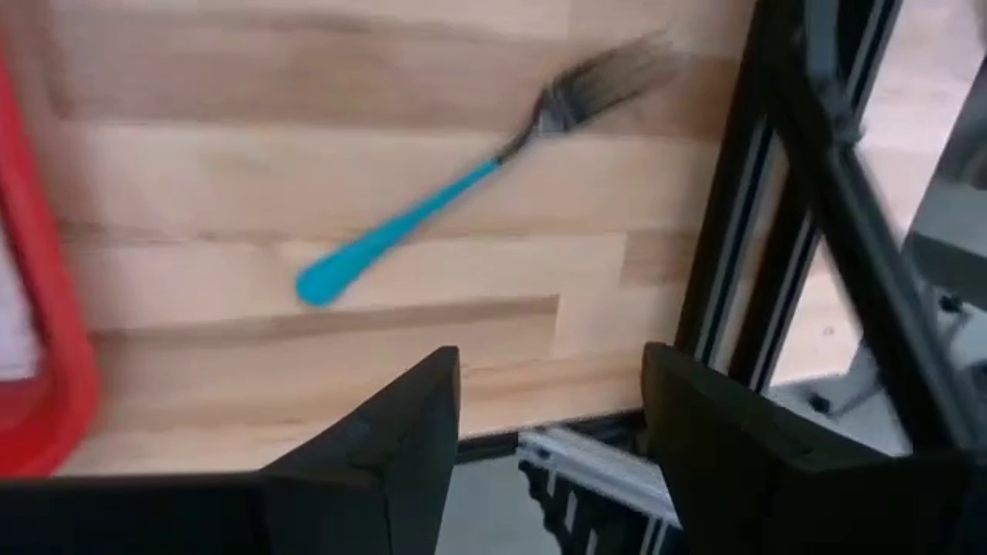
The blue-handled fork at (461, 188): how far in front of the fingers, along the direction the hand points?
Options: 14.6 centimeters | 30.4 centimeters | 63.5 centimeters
14.6 centimeters
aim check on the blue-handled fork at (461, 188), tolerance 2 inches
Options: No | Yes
Yes
